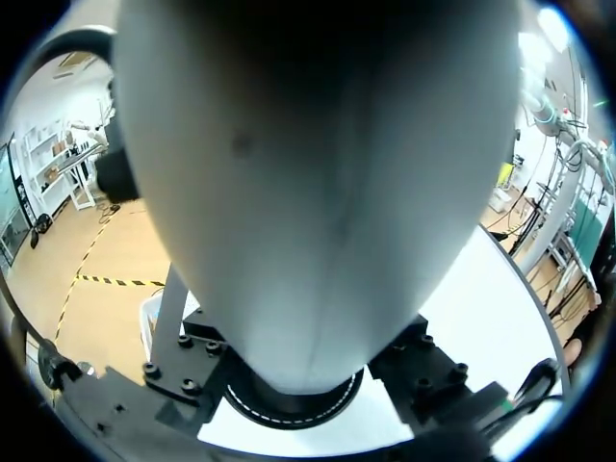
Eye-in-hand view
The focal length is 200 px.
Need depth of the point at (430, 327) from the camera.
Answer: 0.194 metres, roughly.
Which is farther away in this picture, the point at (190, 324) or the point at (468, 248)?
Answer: The point at (468, 248) lies farther out.
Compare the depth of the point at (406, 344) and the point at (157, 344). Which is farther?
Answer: The point at (157, 344) is farther.
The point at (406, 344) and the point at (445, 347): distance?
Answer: It comes to 0.193 metres.
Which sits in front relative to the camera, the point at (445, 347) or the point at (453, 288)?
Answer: The point at (445, 347) is closer to the camera.
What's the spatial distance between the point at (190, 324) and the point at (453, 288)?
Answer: Just about 0.324 metres.
